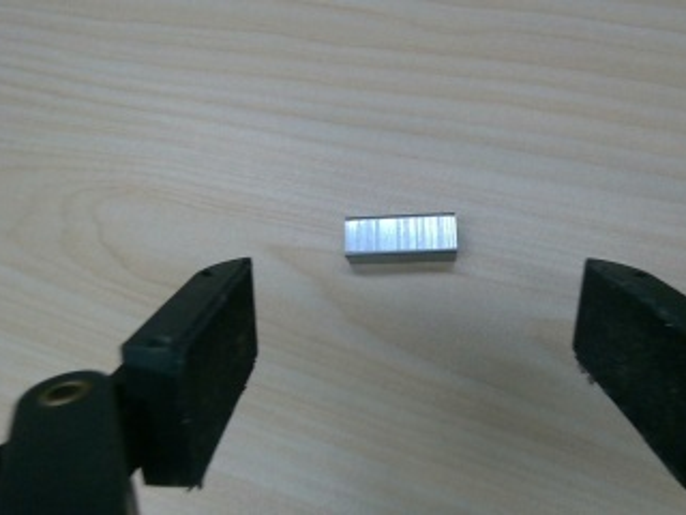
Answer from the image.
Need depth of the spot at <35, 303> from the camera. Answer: 17.0 cm
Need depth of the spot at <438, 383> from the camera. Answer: 13.8 cm
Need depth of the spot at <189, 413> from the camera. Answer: 6.8 cm
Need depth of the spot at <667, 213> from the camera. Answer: 13.9 cm
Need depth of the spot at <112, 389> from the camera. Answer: 6.7 cm
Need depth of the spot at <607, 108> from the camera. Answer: 15.3 cm
